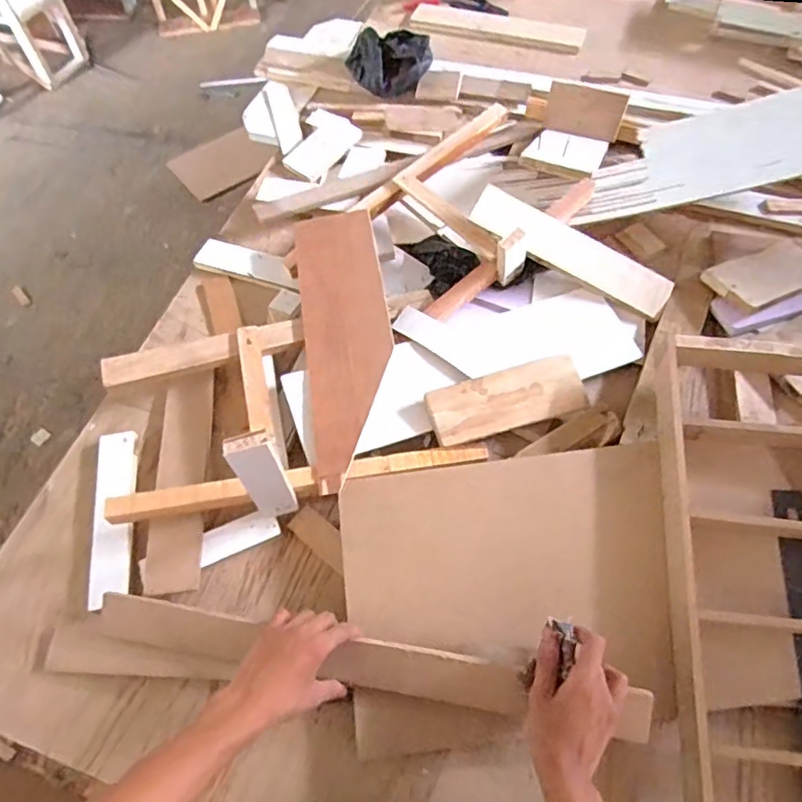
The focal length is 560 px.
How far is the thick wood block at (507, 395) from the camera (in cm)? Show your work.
Opposite edges: (431, 421), (580, 379)
Actual span: about 21.8 cm
Span in pixels = sqrt((580 - 431)^2 + (421 - 379)^2) = 155 px
Distance = focal length * actual span / span in pixels = 560 * 21.8 / 155 = 78.8 cm
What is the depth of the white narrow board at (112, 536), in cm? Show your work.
Opposite edges: (112, 434), (99, 610)
Actual span: about 23.5 cm
Span in pixels = sqrt((112 - 99)^2 + (610 - 434)^2) = 176 px
Distance = focal length * actual span / span in pixels = 560 * 23.5 / 176 = 74.8 cm
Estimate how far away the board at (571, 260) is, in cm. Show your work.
Opposite edges: (477, 203), (666, 304)
Actual span: about 33.2 cm
Span in pixels = sqrt((666 - 477)^2 + (304 - 203)^2) = 214 px
Distance = focal length * actual span / span in pixels = 560 * 33.2 / 214 = 86.9 cm
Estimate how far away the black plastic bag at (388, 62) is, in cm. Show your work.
Opposite edges: (345, 62), (432, 62)
Actual span: about 18.4 cm
Span in pixels = 432 - 345 = 87 px
Distance = focal length * actual span / span in pixels = 560 * 18.4 / 87 = 118.4 cm
